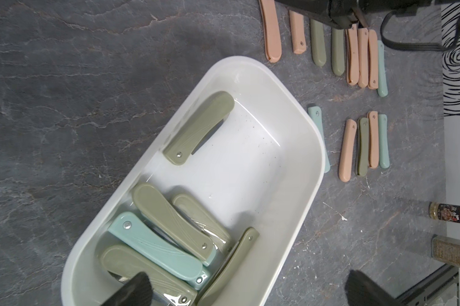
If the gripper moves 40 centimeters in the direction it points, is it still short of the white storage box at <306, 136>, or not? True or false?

false

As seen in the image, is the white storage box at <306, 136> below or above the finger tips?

above

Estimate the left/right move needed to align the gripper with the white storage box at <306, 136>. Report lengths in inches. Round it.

3 inches right

